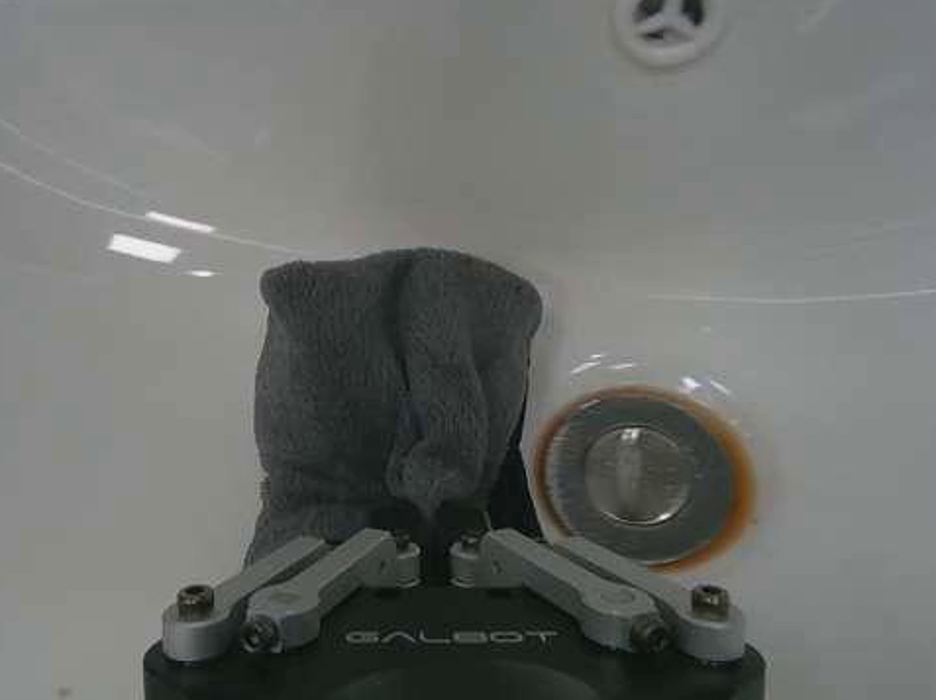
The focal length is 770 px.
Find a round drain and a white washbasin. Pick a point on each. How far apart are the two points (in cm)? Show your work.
Round drain: pixel (668, 10), depth ≈ 20.6 cm
White washbasin: pixel (314, 63), depth ≈ 23.8 cm
Gap in the image plane ≈ 9.9 cm
Depth gap = 23.8 − 20.6 = 3.2 cm
Total distance = √(gap in the image plane² + depth gap²) = √(9.9² + 3.2²) = 10.4 cm
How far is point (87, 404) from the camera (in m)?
0.271
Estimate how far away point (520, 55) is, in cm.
22.4
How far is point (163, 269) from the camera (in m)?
0.281
